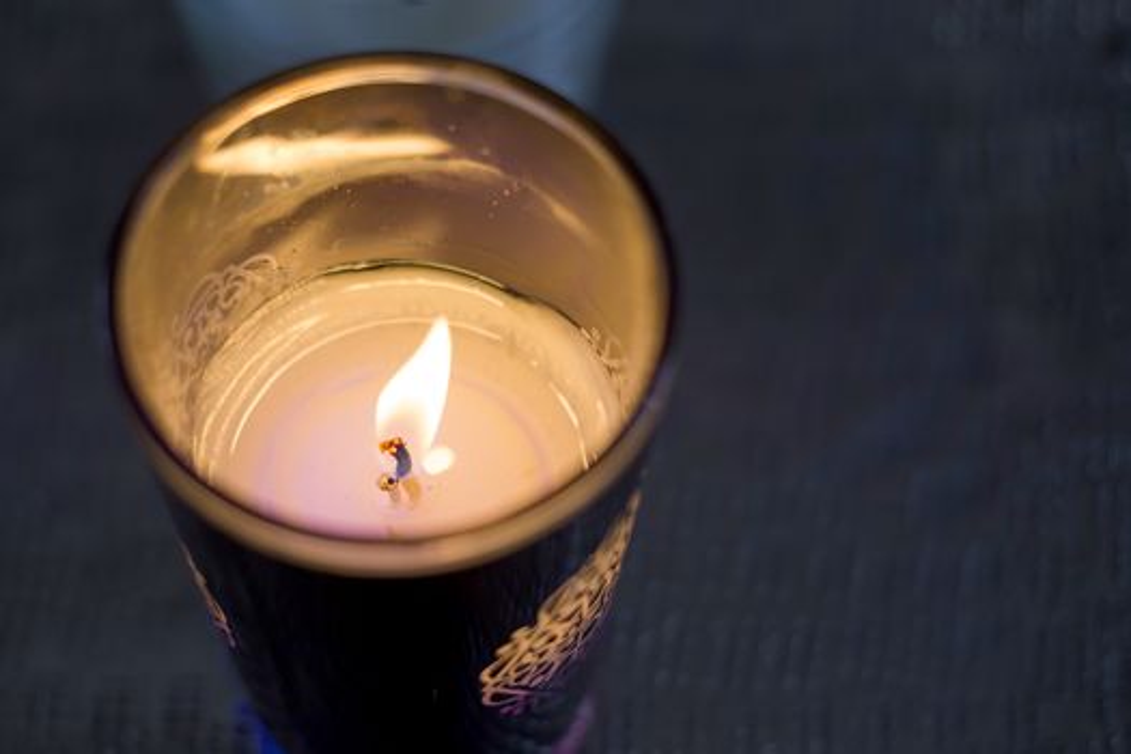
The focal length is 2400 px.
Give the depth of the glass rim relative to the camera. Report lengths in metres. 0.273 meters
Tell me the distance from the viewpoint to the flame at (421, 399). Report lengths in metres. 0.325 meters
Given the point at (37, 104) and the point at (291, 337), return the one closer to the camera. the point at (291, 337)
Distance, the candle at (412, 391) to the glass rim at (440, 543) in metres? 0.056 meters
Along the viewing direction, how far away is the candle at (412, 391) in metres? 0.326 meters
